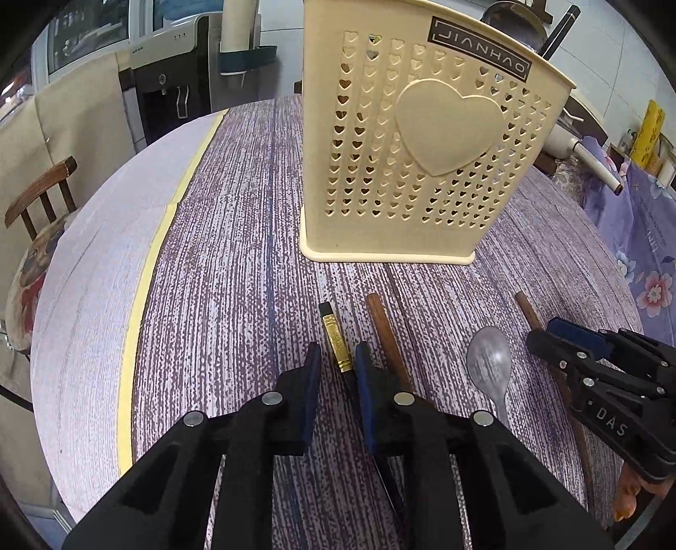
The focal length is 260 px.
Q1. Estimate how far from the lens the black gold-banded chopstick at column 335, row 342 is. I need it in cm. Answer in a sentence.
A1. Measured from the camera, the black gold-banded chopstick at column 335, row 342 is 13 cm away.

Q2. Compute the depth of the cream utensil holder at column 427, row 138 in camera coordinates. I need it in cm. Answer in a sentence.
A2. In camera coordinates, the cream utensil holder at column 427, row 138 has a depth of 10 cm.

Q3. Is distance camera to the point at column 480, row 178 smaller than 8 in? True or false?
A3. true

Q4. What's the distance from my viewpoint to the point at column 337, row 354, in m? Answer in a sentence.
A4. The z-distance from the camera to the point at column 337, row 354 is 0.13 m.

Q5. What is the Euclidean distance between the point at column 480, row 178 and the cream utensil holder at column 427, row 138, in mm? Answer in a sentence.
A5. The point at column 480, row 178 and the cream utensil holder at column 427, row 138 sit about 44 mm from each other.

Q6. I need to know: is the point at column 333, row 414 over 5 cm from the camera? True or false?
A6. true

